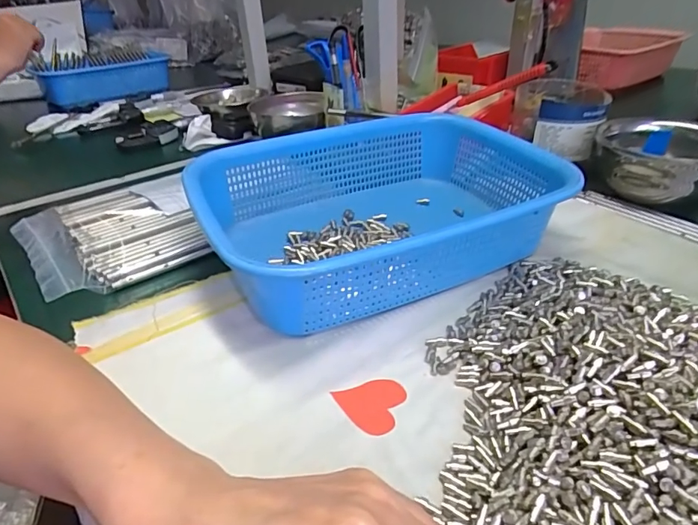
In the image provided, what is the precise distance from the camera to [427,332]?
31.8 cm

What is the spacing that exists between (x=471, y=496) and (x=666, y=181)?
36.0 cm

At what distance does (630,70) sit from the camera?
2.625ft

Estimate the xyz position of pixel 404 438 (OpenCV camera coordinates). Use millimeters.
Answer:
(30, 94, 248)

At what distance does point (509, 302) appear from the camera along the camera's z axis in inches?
12.99

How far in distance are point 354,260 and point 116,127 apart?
69.5cm

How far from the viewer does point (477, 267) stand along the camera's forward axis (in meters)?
0.358

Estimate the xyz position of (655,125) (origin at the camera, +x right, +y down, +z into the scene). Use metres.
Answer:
(0.314, -0.140, 0.477)

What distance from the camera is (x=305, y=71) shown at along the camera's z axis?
75.2 centimetres

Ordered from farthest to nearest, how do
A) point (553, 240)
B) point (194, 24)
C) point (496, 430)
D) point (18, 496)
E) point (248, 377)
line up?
point (194, 24) > point (18, 496) > point (553, 240) > point (248, 377) > point (496, 430)

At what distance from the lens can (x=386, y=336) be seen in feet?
1.041

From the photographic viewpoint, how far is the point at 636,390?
0.240 meters

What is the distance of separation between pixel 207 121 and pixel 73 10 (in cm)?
109.0

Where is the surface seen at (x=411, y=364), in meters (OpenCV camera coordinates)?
(0.039, 0.064, 0.294)

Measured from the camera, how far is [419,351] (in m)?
0.303

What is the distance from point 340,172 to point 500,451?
0.311 metres

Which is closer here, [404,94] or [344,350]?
[344,350]

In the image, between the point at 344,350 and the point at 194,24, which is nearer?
the point at 344,350

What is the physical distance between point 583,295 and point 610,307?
0.056 feet

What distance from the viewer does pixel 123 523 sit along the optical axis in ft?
0.546

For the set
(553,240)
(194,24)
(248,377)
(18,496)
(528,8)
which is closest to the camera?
(248,377)

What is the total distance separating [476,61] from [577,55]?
0.173 m

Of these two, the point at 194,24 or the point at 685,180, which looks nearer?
the point at 685,180
